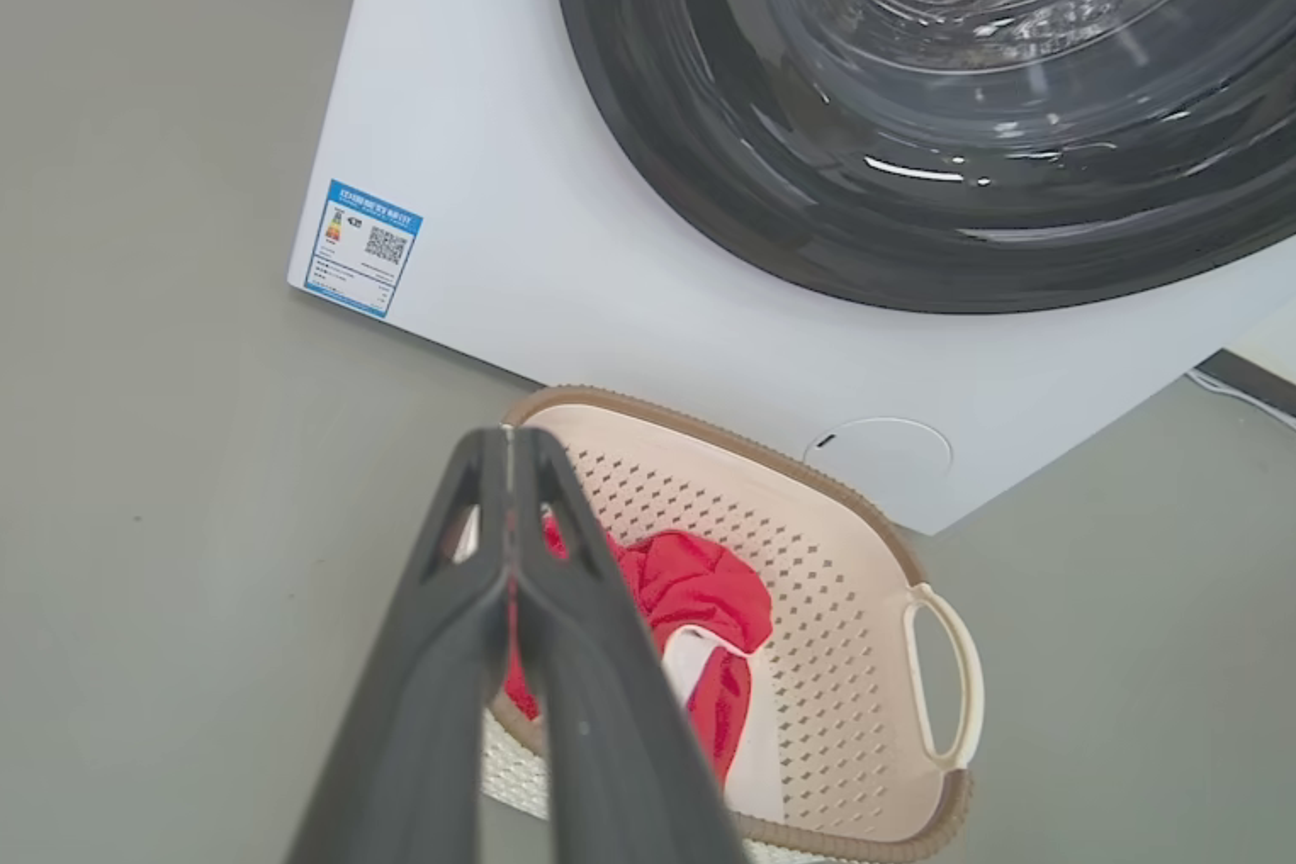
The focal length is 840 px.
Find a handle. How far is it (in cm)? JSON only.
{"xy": [928, 598], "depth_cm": 54.6}
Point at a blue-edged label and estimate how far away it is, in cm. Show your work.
Location: (369, 230)
Opposite edges: (315, 233), (403, 268)
Size in the image = sqrt((403 - 315)^2 + (268 - 233)^2) = 95 px
True size: about 7.7 cm
Depth = focal length * true size / size in the image = 840 * 7.7 / 95 = 68.1 cm
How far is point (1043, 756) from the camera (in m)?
0.724
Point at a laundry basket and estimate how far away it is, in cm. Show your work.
Location: (875, 790)
Opposite edges: (670, 411), (923, 858)
Size in the image = sqrt((923 - 670)^2 + (858 - 411)^2) = 514 px
True size: about 29.6 cm
Depth = focal length * true size / size in the image = 840 * 29.6 / 514 = 48.4 cm
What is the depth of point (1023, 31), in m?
0.507
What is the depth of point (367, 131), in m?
0.600
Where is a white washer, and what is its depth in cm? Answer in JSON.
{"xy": [491, 233], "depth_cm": 64.1}
